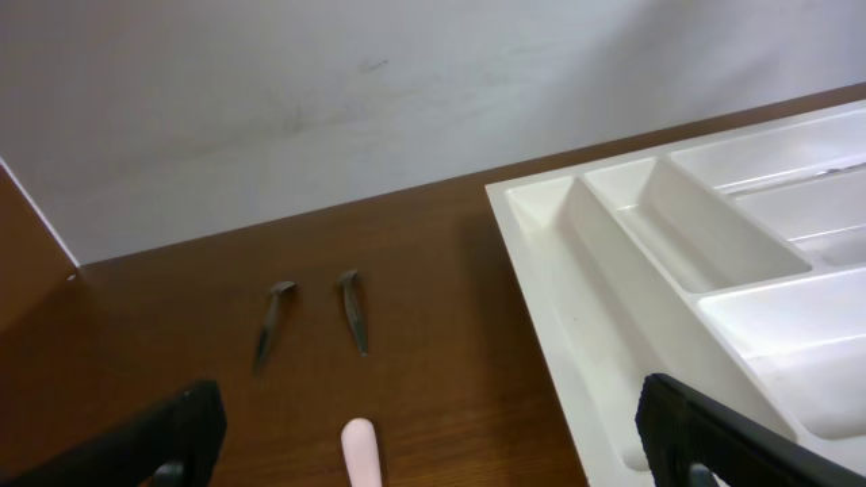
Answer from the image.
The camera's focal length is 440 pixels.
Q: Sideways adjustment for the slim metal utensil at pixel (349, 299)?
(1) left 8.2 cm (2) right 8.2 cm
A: (1) left 8.2 cm
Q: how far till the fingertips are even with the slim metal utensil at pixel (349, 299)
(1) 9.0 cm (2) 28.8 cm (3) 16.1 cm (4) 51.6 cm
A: (2) 28.8 cm
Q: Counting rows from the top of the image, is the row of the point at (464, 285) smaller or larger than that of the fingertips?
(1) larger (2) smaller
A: (2) smaller
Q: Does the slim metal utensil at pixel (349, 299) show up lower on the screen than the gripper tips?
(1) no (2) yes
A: (1) no
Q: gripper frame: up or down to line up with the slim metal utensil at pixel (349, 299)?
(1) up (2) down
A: (2) down
